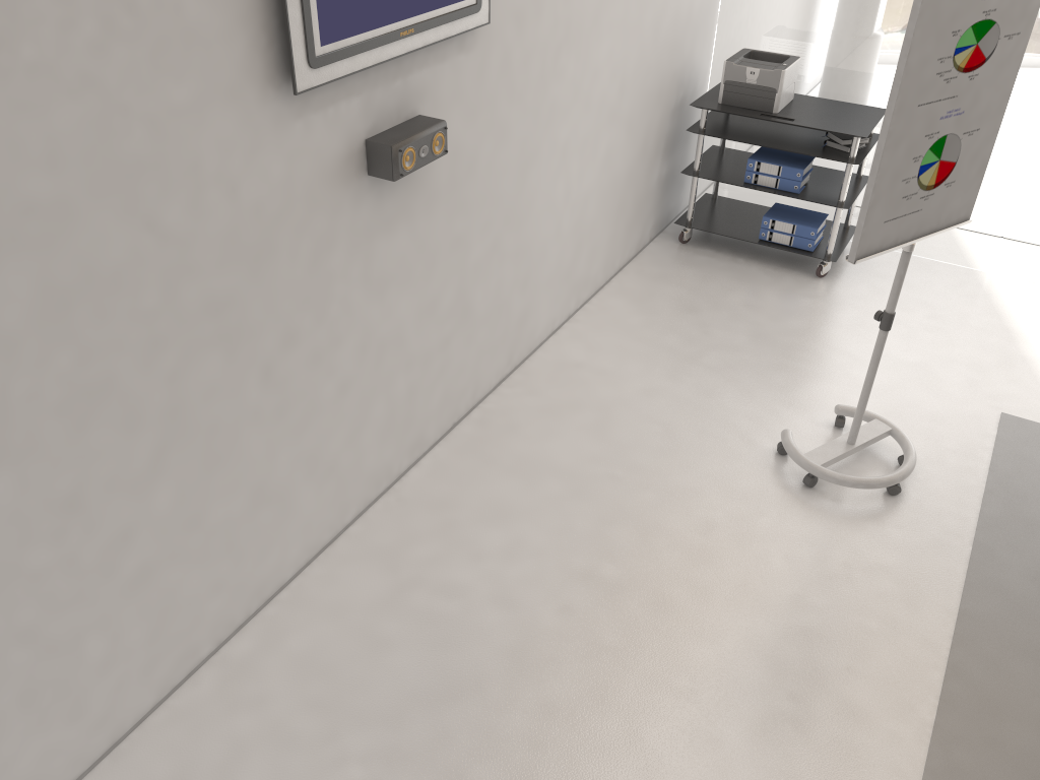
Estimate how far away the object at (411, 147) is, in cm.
295.3
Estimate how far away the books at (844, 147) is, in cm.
500.6
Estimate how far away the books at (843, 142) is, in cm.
499.5
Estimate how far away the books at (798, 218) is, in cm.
528.9
